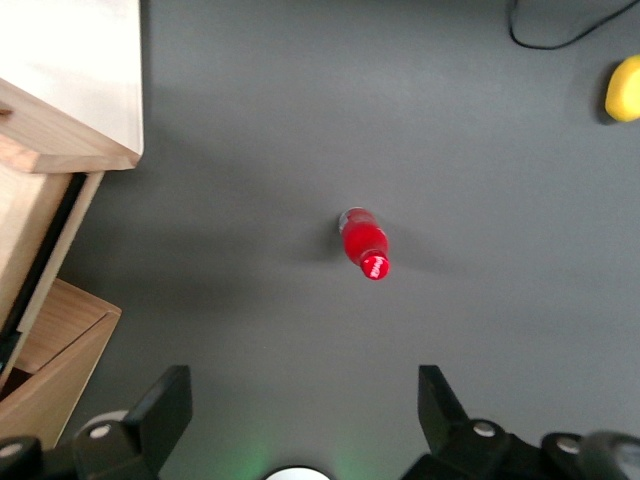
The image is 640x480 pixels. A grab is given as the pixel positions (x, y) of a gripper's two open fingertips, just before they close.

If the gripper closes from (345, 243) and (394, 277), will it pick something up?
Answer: Yes

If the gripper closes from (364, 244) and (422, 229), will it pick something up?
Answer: No

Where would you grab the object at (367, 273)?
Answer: [[348, 264], [391, 242]]

